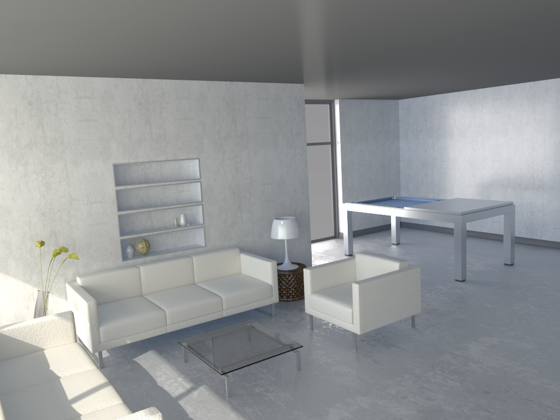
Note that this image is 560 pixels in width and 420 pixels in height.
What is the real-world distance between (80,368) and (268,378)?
1.36 m

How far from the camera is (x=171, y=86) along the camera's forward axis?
16.6ft

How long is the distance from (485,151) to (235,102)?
15.3 ft

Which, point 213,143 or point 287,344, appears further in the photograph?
point 213,143

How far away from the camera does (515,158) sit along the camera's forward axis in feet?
25.0

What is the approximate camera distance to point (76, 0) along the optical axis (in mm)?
2289

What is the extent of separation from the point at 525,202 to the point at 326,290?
4.60m

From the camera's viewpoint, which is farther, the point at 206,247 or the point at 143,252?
the point at 206,247

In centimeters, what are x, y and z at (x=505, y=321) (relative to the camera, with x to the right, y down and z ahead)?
(214, 106, 460)

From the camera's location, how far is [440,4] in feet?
8.82

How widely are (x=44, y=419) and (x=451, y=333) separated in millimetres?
3339

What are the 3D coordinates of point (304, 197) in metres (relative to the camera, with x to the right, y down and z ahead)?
(0.31, -0.16, 6.17)

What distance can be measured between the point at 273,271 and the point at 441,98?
5.34 metres

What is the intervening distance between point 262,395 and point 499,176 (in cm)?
603

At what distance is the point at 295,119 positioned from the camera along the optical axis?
19.6 feet

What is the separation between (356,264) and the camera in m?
4.86

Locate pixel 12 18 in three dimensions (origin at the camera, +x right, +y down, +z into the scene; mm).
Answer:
(-1396, -997, 2530)

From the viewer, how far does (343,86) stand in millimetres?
6489

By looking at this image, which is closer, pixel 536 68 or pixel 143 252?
pixel 143 252

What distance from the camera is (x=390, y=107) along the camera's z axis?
9253 mm

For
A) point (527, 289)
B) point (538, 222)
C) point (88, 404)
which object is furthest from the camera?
point (538, 222)

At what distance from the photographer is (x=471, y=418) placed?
121 inches

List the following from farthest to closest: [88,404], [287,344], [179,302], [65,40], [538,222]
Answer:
[538,222] → [179,302] → [287,344] → [65,40] → [88,404]
